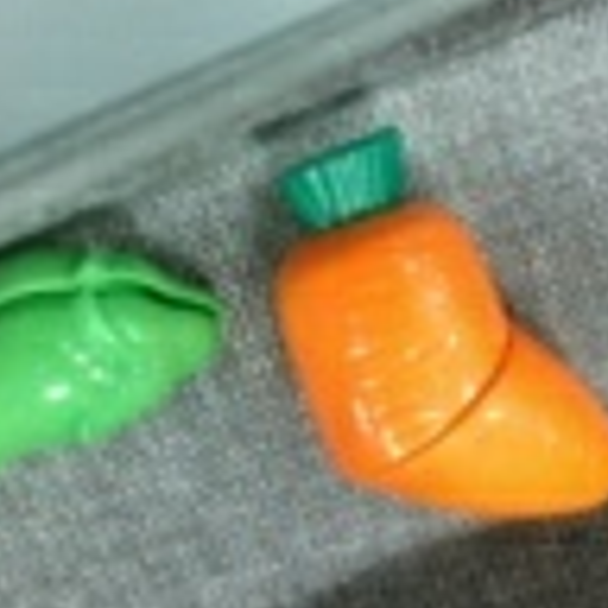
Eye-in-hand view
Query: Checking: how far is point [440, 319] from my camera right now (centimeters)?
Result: The camera is 14.0 cm from point [440, 319].
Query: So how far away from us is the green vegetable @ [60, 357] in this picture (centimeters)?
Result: The green vegetable @ [60, 357] sits about 14.7 cm away.
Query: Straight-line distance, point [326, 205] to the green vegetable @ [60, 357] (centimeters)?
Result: Somewhere around 4.7 cm.
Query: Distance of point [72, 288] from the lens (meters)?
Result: About 0.149 m from the camera.
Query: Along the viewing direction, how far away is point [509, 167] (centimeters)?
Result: 16.5 cm from the camera.
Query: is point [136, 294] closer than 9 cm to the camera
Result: No.
